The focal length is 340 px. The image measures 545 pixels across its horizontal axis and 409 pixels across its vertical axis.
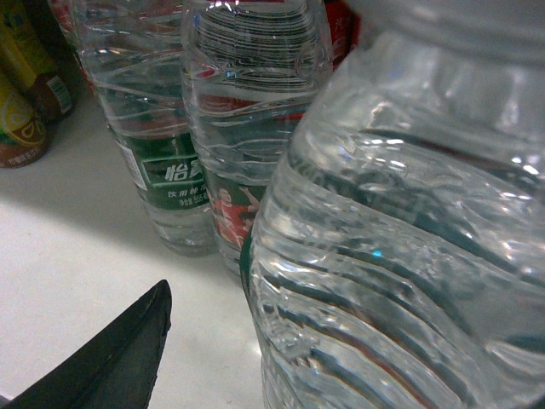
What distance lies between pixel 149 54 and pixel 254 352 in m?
0.172

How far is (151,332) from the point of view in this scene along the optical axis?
0.284 ft

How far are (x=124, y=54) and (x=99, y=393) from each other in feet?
0.427

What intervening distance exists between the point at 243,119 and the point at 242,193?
0.035m

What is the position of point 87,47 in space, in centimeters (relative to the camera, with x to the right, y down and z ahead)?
(-8.3, -7.2, 14.4)

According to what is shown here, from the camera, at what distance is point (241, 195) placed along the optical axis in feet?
0.488

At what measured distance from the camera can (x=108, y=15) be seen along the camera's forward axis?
134 mm

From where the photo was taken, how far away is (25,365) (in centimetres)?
20.6

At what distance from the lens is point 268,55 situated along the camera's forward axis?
11.2cm

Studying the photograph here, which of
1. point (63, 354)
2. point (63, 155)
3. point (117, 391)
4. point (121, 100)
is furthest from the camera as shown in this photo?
point (63, 155)

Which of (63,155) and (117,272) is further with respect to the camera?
(63,155)

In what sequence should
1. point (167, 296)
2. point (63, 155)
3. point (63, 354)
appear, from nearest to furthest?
point (167, 296) < point (63, 354) < point (63, 155)

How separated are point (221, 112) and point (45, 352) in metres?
0.196

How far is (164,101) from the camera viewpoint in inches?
5.99

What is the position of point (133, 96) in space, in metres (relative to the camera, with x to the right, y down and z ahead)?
(-0.066, -0.053, 0.152)

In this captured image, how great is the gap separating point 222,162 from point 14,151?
269 millimetres

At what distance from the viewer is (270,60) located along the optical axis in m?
0.112

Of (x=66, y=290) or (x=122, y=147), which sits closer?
(x=122, y=147)

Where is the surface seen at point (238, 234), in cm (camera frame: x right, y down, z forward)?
(-2.1, 1.1, 17.3)

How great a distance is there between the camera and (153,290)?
3.63 inches

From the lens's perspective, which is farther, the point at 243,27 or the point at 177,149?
the point at 177,149

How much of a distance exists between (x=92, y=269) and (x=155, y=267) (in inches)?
1.82

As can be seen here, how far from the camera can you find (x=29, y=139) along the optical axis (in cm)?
30.4
